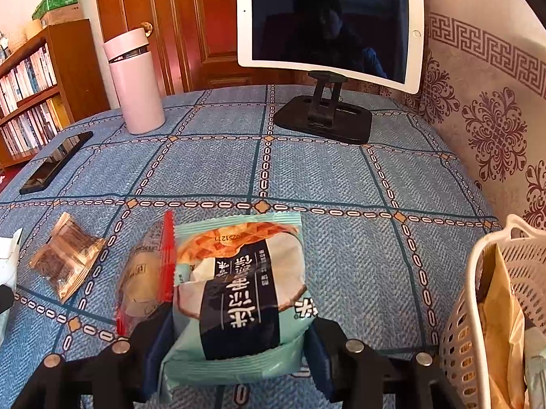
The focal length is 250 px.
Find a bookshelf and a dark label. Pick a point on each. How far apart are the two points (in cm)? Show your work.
Bookshelf: pixel (79, 88), depth ≈ 69.0 cm
Dark label: pixel (238, 315), depth ≈ 8.3 cm
Gap in the image plane ≈ 86.2 cm
Depth gap = 69.0 - 8.3 = 60.7 cm
Distance = √(gap in the image plane² + depth gap²) = √(86.2² + 60.7²) = 105.4 cm
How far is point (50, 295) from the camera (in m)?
0.16
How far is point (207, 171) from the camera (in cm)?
25.1
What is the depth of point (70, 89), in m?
0.65
